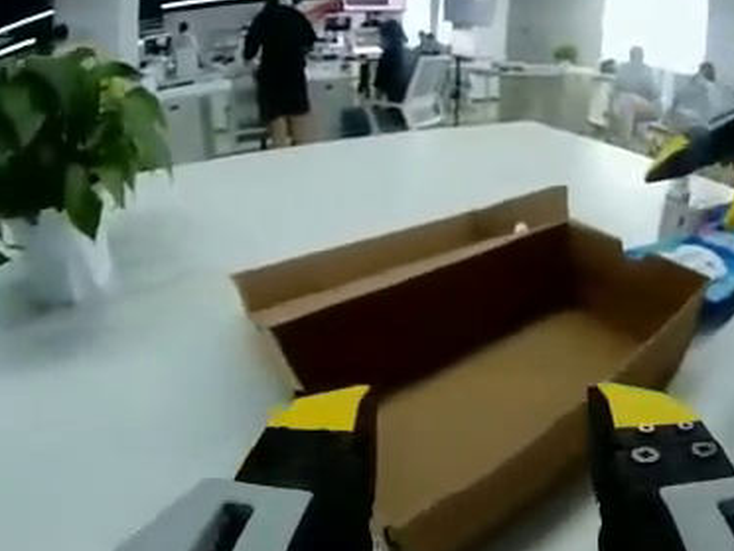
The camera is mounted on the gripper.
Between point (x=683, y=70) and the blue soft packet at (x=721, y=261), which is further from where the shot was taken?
point (x=683, y=70)
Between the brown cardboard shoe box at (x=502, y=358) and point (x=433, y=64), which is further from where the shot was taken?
point (x=433, y=64)
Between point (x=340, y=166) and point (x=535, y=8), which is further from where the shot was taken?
point (x=535, y=8)
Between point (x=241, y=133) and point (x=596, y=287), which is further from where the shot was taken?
point (x=241, y=133)
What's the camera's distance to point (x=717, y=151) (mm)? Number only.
215
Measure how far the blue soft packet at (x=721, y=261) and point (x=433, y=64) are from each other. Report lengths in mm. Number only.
2665
